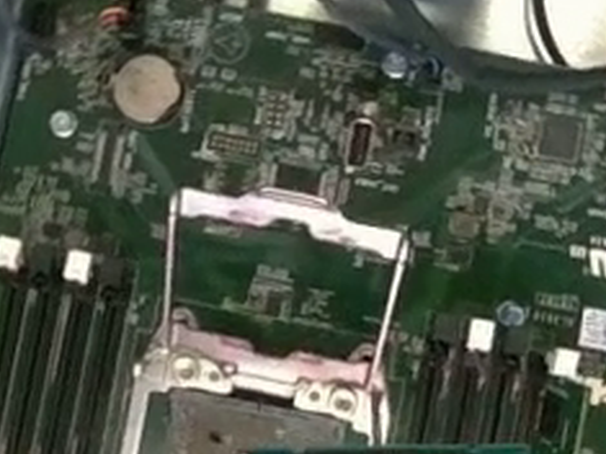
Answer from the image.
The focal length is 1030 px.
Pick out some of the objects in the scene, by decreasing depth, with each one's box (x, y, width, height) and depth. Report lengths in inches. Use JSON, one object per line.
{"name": "black memory slot", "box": [425, 343, 44, 101], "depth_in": 11.6}
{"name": "black memory slot", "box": [495, 353, 52, 91], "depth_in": 11.6}
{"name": "black memory slot", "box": [400, 338, 54, 106], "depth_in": 11.5}

